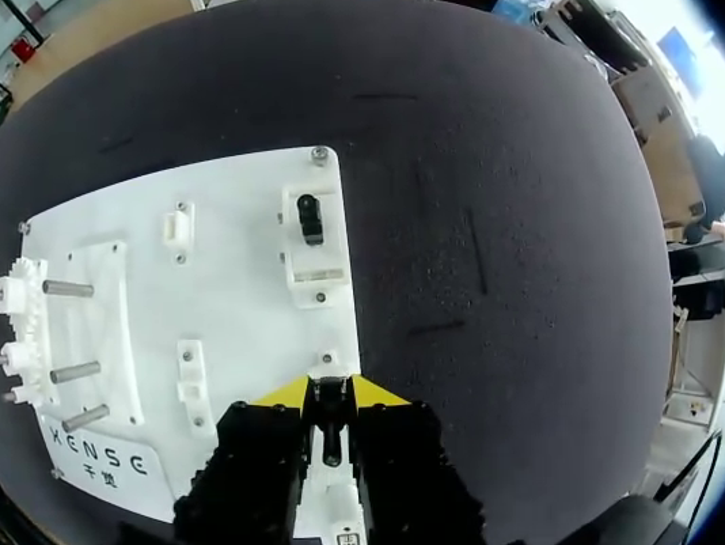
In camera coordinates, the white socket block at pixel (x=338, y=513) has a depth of 9.0 centimeters.
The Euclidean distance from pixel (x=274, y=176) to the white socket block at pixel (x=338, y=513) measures 17.5 centimeters.
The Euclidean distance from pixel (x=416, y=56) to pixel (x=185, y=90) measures 19.0 centimeters.
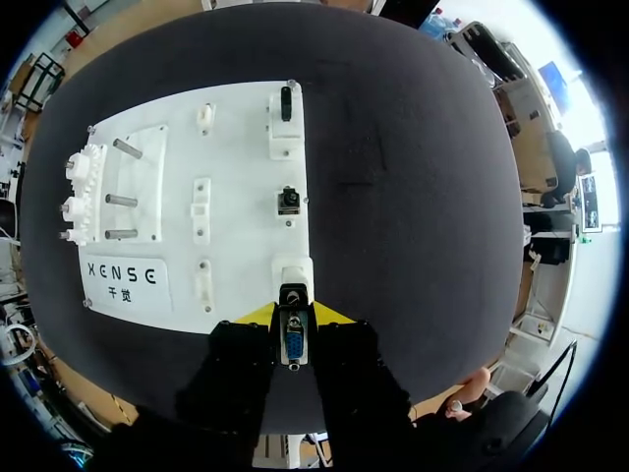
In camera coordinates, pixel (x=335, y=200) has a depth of 19.3 centimeters.
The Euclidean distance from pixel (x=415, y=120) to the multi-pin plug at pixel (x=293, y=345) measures 26.6 centimeters.
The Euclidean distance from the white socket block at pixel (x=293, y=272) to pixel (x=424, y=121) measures 24.2 centimeters.
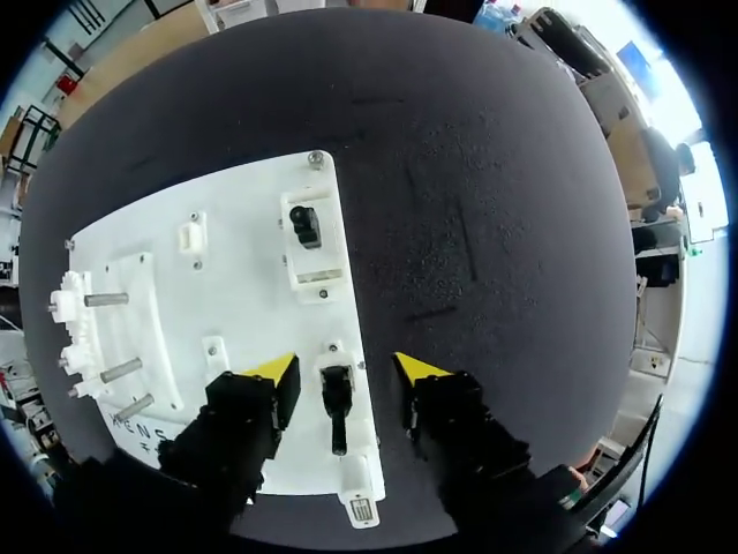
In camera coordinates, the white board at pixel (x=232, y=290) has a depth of 13.5 centimeters.
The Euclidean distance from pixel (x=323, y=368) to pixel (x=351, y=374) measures 1.5 centimeters.
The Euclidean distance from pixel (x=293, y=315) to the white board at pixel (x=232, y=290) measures 4.1 centimeters.
